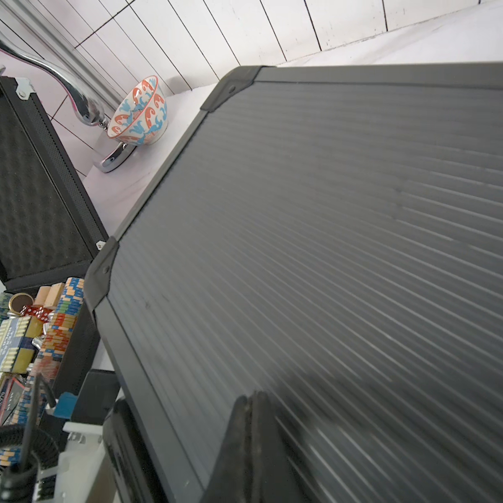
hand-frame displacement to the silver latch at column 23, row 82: 0.268 m left / 0.108 m up / 0.305 m forward
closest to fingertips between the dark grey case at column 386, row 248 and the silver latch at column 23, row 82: the dark grey case
